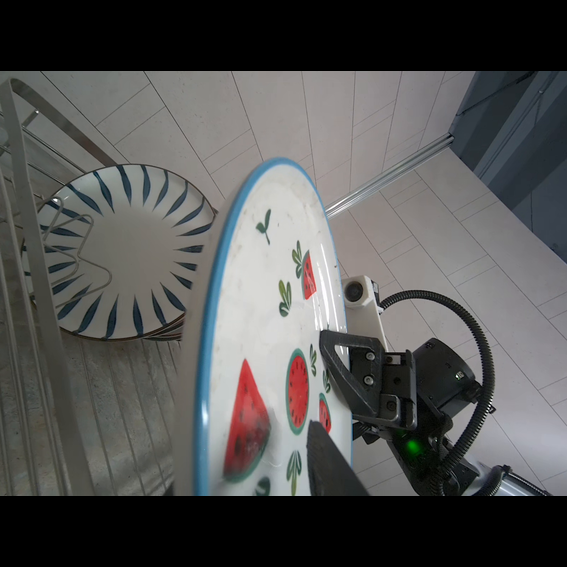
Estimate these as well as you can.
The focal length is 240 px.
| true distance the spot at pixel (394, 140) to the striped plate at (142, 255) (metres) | 0.823 |
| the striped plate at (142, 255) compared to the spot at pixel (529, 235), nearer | striped plate at (142, 255) |
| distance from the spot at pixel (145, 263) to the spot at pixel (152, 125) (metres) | 0.336 |
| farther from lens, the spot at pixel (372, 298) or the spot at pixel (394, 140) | spot at pixel (394, 140) |
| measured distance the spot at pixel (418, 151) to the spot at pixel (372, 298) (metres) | 0.841 |
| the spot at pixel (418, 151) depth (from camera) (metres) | 0.889 |
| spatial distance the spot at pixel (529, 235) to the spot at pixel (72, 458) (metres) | 1.084 |
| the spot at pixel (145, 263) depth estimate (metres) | 0.256 |
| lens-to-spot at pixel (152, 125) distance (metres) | 0.447 |
